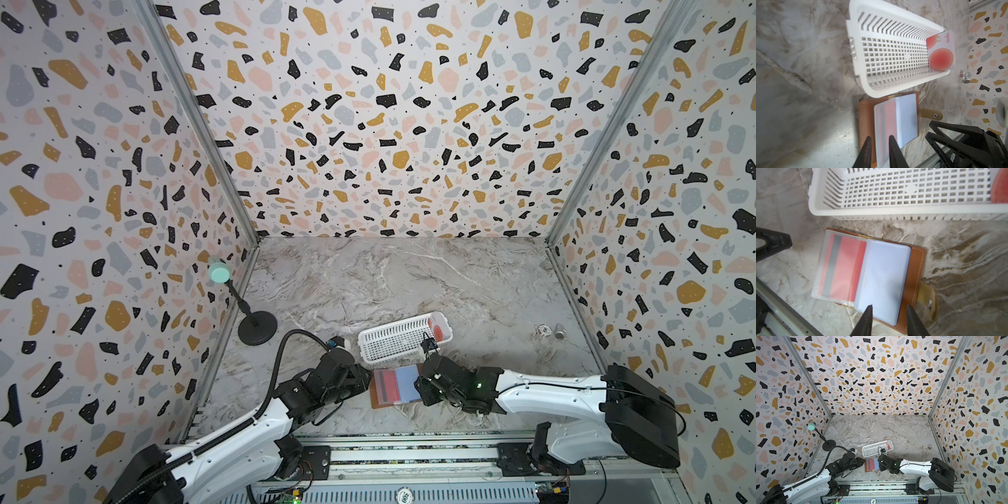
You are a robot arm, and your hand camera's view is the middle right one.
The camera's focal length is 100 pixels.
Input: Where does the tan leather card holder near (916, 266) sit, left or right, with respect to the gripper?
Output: Right
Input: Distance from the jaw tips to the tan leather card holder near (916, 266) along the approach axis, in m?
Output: 0.043 m
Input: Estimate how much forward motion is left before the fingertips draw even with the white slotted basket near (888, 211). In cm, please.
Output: 4.9 cm
